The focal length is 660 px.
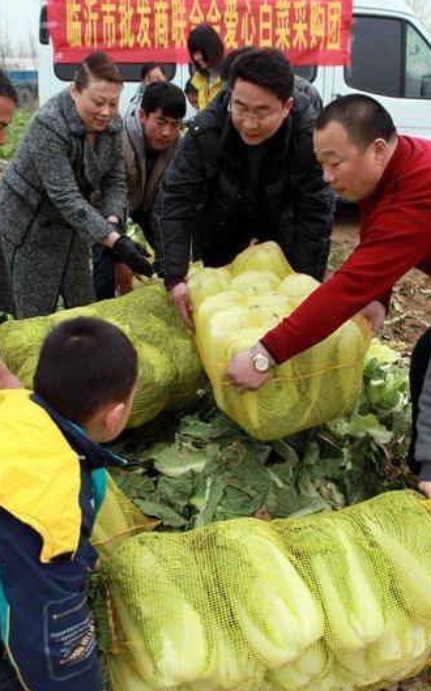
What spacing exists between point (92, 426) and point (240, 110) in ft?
4.98

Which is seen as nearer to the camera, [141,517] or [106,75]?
[141,517]

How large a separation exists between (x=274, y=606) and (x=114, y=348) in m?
0.91

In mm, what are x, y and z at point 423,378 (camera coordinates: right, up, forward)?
(898, -141, 2852)

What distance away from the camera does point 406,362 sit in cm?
462

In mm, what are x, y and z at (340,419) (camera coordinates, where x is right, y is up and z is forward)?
(569, -340, 3016)

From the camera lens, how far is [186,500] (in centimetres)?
255

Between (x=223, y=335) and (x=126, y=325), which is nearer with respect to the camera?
(x=223, y=335)

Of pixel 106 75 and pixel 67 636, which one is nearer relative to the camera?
pixel 67 636

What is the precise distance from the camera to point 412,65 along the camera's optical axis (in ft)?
28.7

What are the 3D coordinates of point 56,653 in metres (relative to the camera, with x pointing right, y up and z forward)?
(-0.38, -0.74, 1.59)

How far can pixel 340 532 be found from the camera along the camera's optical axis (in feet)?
7.10

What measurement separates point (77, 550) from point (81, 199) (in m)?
2.11

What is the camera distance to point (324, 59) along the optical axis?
868 cm

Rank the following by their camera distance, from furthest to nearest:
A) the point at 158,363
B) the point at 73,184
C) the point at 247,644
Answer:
1. the point at 73,184
2. the point at 158,363
3. the point at 247,644

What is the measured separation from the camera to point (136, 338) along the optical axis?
9.40 feet

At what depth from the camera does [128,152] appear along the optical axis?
12.9 feet

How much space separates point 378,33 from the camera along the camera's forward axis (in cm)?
864

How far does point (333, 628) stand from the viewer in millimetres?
1994

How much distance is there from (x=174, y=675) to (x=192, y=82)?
4.36 m

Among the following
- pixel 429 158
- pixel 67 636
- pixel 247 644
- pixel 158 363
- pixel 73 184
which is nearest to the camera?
pixel 67 636

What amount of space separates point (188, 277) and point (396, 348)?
276 centimetres

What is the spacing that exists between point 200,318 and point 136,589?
1.12 m
